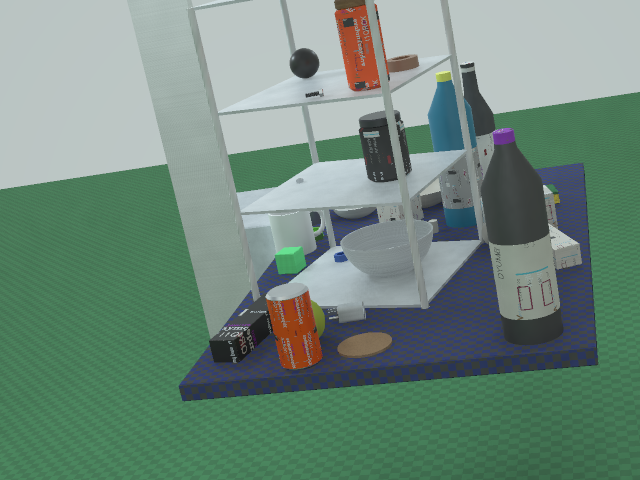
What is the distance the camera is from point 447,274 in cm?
187.3

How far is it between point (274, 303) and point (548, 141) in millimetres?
4003

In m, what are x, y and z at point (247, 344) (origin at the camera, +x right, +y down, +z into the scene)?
(-0.118, 0.170, 1.712)

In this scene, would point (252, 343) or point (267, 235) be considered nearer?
point (252, 343)

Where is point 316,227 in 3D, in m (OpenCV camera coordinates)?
(-0.008, -0.027, 2.278)

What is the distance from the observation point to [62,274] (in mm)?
4773

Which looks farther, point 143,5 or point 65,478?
point 143,5

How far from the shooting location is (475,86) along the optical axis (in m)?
2.214

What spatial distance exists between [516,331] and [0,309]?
3340mm

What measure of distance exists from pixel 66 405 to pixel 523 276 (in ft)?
7.070

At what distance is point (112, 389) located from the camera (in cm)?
335.1

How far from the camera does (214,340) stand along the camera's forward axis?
66.63 inches

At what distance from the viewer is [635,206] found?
159.98 inches

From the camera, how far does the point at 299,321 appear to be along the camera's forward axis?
1.585m

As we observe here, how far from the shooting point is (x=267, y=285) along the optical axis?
2032 mm

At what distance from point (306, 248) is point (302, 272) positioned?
0.433 feet

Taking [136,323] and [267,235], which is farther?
[136,323]

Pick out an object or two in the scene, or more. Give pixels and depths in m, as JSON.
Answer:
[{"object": "coaster", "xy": [364, 345], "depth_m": 1.642}, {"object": "jar", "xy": [382, 146], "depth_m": 1.829}]
